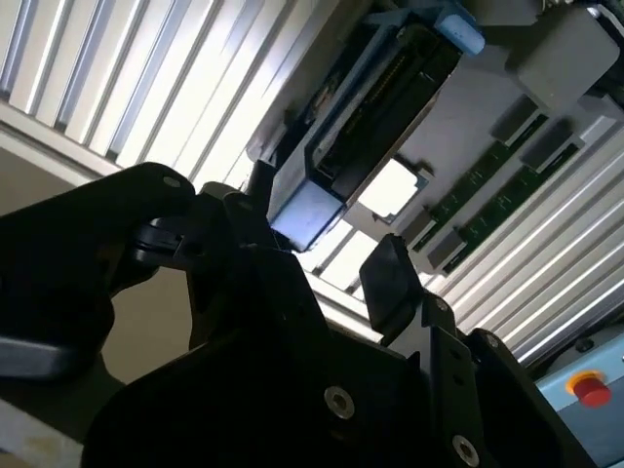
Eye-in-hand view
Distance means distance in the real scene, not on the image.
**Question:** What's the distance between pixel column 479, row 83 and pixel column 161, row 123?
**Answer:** 23.7cm

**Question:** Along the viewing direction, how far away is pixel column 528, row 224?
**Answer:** 34.5cm

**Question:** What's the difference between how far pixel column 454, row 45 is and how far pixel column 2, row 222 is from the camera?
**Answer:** 6.4cm

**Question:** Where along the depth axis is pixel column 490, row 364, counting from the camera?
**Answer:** 10.2cm

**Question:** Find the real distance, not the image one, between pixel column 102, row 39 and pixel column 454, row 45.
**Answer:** 24.4cm

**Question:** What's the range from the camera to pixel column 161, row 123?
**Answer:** 29.2cm

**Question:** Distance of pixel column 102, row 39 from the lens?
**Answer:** 26.3cm

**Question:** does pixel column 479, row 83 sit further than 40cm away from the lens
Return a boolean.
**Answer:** false

